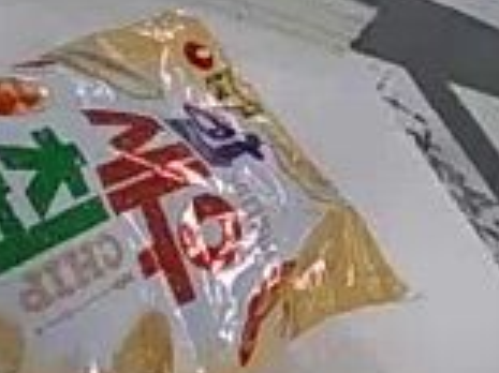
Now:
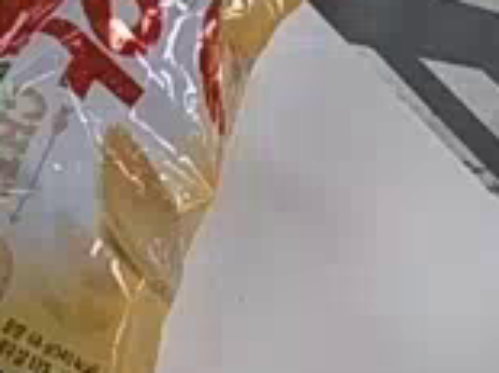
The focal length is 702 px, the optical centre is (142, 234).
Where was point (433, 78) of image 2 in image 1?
[457, 104]
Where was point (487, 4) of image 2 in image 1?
out of view
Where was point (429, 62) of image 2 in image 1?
[456, 88]
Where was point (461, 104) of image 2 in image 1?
[482, 133]
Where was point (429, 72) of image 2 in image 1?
[455, 97]
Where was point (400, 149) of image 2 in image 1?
[437, 238]
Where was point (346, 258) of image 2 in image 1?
[384, 349]
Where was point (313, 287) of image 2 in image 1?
out of view
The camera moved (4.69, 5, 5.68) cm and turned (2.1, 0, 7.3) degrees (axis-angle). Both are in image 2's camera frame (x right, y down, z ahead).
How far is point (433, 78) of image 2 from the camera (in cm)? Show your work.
Match in image 1: (457, 104)
Lens distortion: small
With the camera's turn undone = (457, 104) rotated by (-2.1, 0, -7.3) degrees = (437, 92)
Disparity in y = 92 − 78 = 14 px
Pixels from centre = 92 − 234 = -142 px
Depth = (focal length × move down − pixels from centre × move ahead) / disparity = (702 × 5 − (-142) × 5.68) / 14 = (3510 − (-806.56)) / 14 = 4316.56 / 14 = 308.3 cm
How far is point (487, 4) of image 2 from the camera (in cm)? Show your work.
Match in image 1: out of view, so can't triangulate
Estimated depth ≈ 468.4 cm
